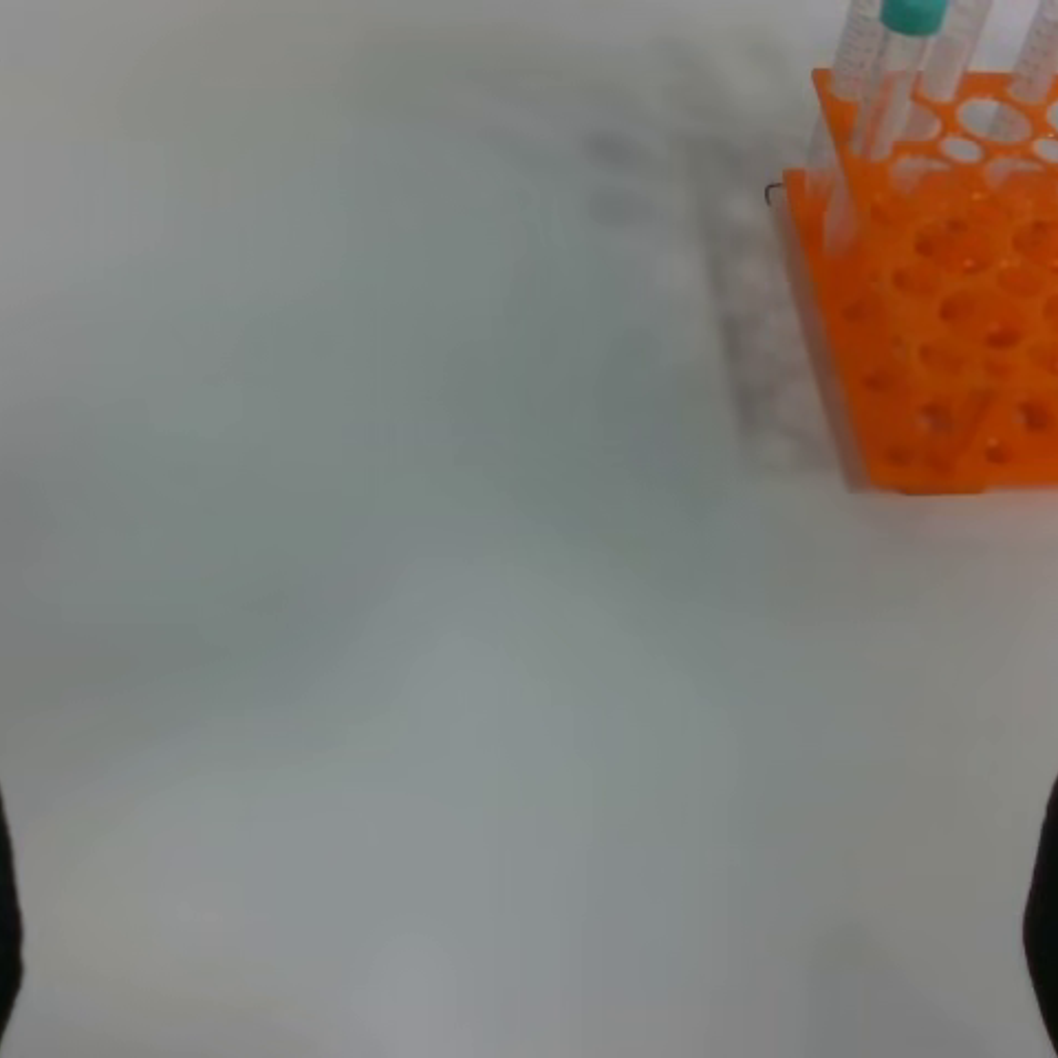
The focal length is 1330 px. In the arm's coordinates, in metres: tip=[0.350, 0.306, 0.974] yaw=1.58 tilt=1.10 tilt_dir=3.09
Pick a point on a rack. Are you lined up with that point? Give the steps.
Rack: at (1010, 309)
Where the gripper would land if it went straight down: below the image
Offset right in the image ≈ 0.201 m
Offset up in the image ≈ 0.305 m
Image right, in the arm's axes = (cos(yaw), sin(yaw)) = (cos(1.58), sin(1.58)) = (-0.009, 1.000)
Image up, in the arm's axes = (-sin(yaw), cos(yaw)) = (-1.000, -0.009)
Move = offset right × image right + offset up × image up = 0.201 × (-0.009, 1.000) + 0.305 × (-1.000, -0.009) = (-0.307, 0.198) m
Goal = tip + move = (0.350, 0.306) + (-0.307, 0.198) = (0.043, 0.504) m
Distance to move = √((-0.307)² + 0.198²) = 0.365 m
Lined up (within 0.02 m)? 0.365 ≥ 0.02, so no
